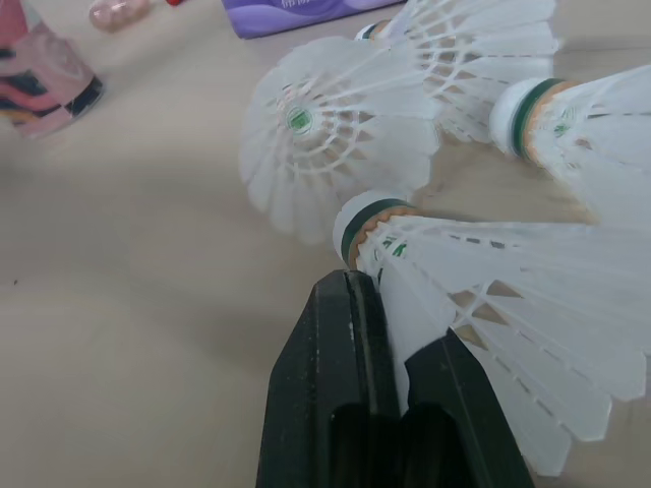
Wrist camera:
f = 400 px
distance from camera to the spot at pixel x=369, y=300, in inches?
3.0 in
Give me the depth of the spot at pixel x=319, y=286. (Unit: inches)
3.2 in
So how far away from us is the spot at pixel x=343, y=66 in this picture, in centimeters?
13.4 cm
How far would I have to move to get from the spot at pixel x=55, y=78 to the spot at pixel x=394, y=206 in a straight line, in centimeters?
26.3 cm
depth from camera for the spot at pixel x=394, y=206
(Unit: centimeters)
10.6 cm
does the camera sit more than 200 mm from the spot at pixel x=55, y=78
Yes
